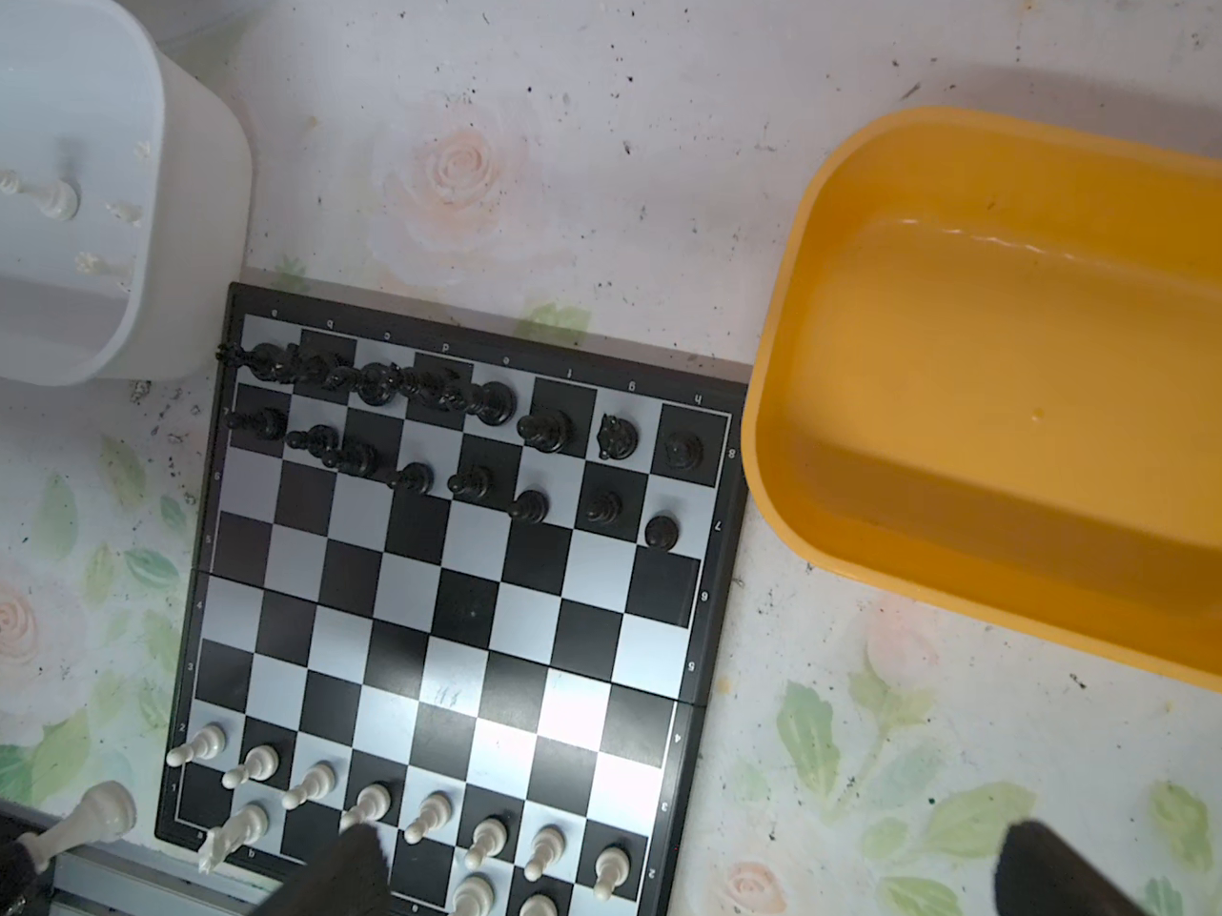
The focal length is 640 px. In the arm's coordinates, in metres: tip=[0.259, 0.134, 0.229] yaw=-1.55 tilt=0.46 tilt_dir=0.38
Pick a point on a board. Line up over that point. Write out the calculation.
Board: pixel (472, 656)
Going straight down, the gripper lands at: (763, 585)
Error right in the image ~ -0.143 m
Error up in the image ~ -0.033 m
Image right, in the arm's axes = (cos(yaw), sin(yaw)) = (cos(-1.55), sin(-1.55)) = (0.021, -1.000)
Image up, in the arm's axes = (-sin(yaw), cos(yaw)) = (1.000, 0.021)
Move = error right * image right + error up * image up = -0.143 * (0.021, -1.000) + (-0.033) * (1.000, 0.021) = (-0.036, 0.142) m
Goal = tip + move = (0.259, 0.134) + (-0.036, 0.142) = (0.223, 0.276) m
Length of the move = sqrt((-0.036)**2 + 0.142**2) = 0.146 m
Lined up already (within 0.02 m)? 0.146 >= 0.02, so no
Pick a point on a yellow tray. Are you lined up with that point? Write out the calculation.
Yellow tray: pixel (1139, 390)
Going straight down, the gripper lands at: (763, 585)
Error right in the image ~ 0.164 m
Error up in the image ~ 0.086 m
Image right, in the arm's axes = (cos(yaw), sin(yaw)) = (cos(-1.55), sin(-1.55)) = (0.021, -1.000)
Image up, in the arm's axes = (-sin(yaw), cos(yaw)) = (1.000, 0.021)
Move = error right * image right + error up * image up = 0.164 * (0.021, -1.000) + 0.086 * (1.000, 0.021) = (0.089, -0.162) m
Goal = tip + move = (0.259, 0.134) + (0.089, -0.162) = (0.348, -0.028) m
Length of the move = sqrt(0.089**2 + (-0.162)**2) = 0.185 m
Lined up (within 0.02 m)? 0.185 >= 0.02, so no
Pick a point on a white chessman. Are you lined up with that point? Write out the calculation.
White chessman: pixel (472, 902)
Going straight down, the gripper lands at: (763, 585)
Error right in the image ~ -0.139 m
Error up in the image ~ -0.142 m
Image right, in the arm's axes = (cos(yaw), sin(yaw)) = (cos(-1.55), sin(-1.55)) = (0.021, -1.000)
Image up, in the arm's axes = (-sin(yaw), cos(yaw)) = (1.000, 0.021)
Move = error right * image right + error up * image up = -0.139 * (0.021, -1.000) + (-0.142) * (1.000, 0.021) = (-0.145, 0.136) m
Goal = tip + move = (0.259, 0.134) + (-0.145, 0.136) = (0.114, 0.270) m
Length of the move = sqrt((-0.145)**2 + 0.136**2) = 0.199 m
Lined up (within 0.02 m)? 0.199 >= 0.02, so no
